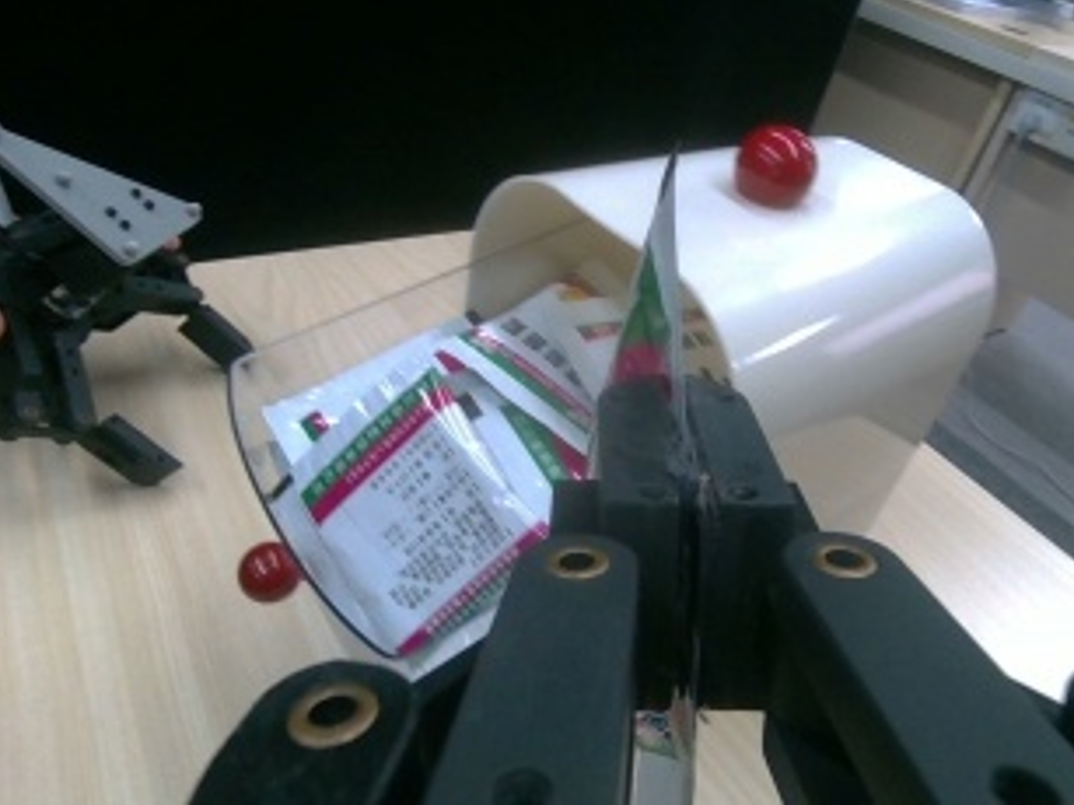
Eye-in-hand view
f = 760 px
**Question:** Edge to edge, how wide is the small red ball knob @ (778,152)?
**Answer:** 2.4 centimeters

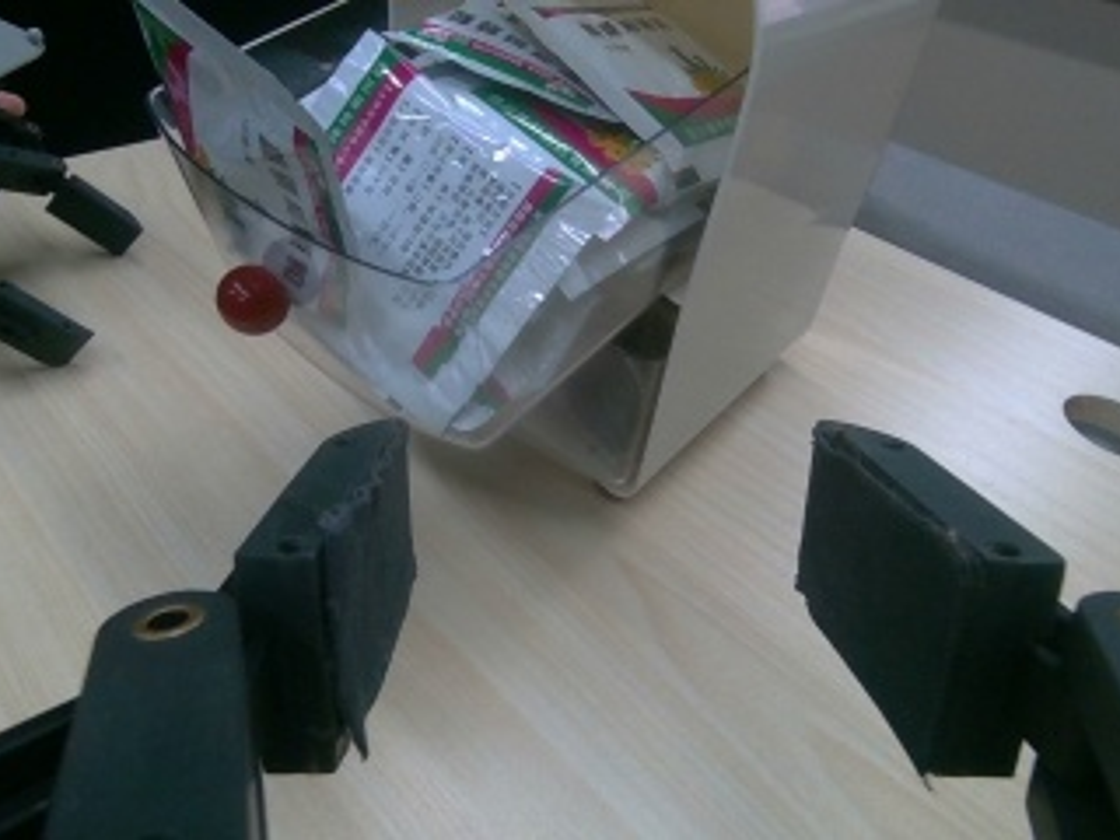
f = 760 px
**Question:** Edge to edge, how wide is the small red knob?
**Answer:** 1.6 centimeters

